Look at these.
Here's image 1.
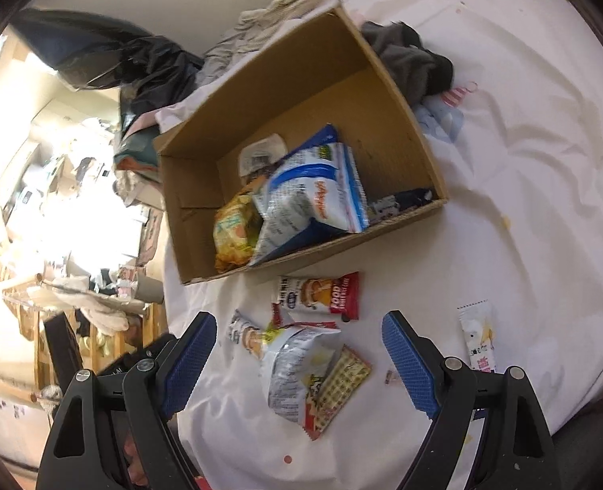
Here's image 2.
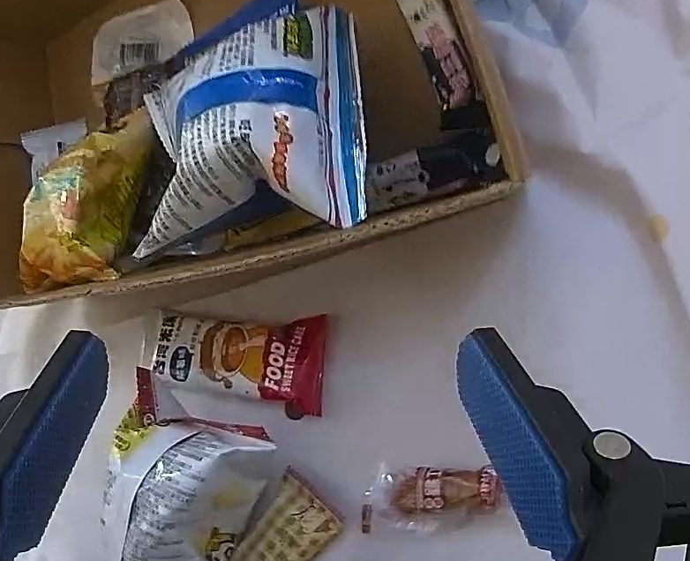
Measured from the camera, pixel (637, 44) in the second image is 203 millimeters away.
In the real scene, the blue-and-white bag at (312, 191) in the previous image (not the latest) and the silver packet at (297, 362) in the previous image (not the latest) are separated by 126 millimeters, point to point.
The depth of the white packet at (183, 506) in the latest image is 179 millimeters.
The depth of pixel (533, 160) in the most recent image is 218 millimeters.
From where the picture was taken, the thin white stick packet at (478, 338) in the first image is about 132 millimeters away.
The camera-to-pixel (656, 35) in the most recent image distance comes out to 199 millimeters.
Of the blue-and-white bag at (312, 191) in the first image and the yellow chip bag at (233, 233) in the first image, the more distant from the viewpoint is the yellow chip bag.
